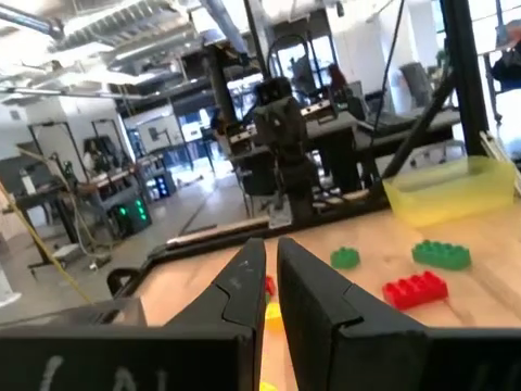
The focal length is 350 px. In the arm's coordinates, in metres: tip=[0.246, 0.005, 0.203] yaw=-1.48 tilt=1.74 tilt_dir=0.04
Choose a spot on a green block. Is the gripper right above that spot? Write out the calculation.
Green block: pixel (443, 255)
Where the gripper would land: below the image
Offset right in the image ≈ 0.212 m
Offset up in the image ≈ 0.333 m
Image right, in the arm's axes = (cos(yaw), sin(yaw)) = (cos(-1.48), sin(-1.48)) = (0.091, -0.996)
Image up, in the arm's axes = (-sin(yaw), cos(yaw)) = (0.996, 0.091)
Move = offset right × image right + offset up × image up = 0.212 × (0.091, -0.996) + 0.333 × (0.996, 0.091) = (0.351, -0.181) m
New position = tip + move = (0.246, 0.005) + (0.351, -0.181) = (0.597, -0.176) m
Distance to move = √(0.351² + (-0.181)²) = 0.395 m
Lined up (within 0.02 m)? 0.395 ≥ 0.02, so no
